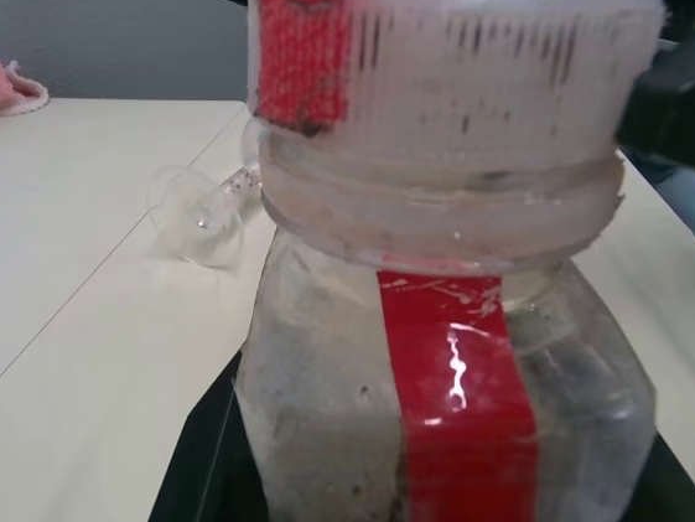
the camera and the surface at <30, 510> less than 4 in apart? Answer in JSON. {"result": false}
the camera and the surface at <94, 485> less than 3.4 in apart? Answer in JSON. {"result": false}
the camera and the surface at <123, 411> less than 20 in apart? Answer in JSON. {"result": true}
